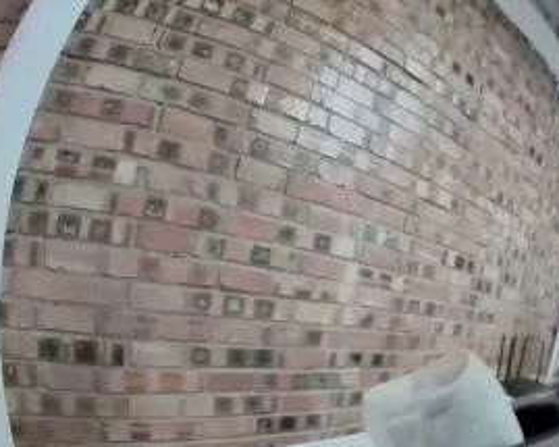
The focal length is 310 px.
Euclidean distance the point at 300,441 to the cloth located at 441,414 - 802 mm.
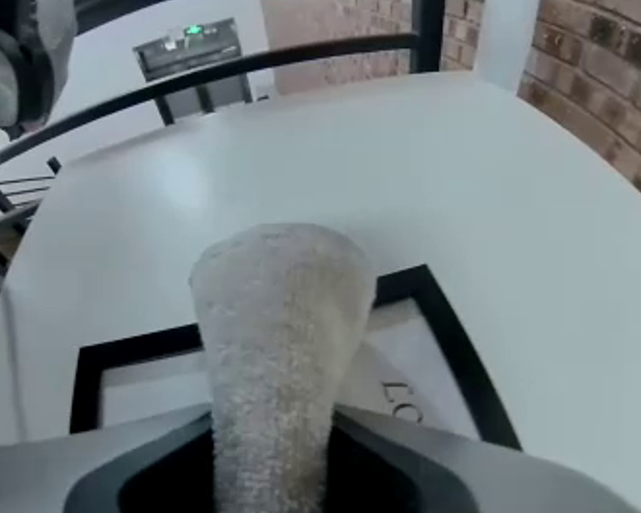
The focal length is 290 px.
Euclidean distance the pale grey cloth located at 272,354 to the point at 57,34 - 135 mm.
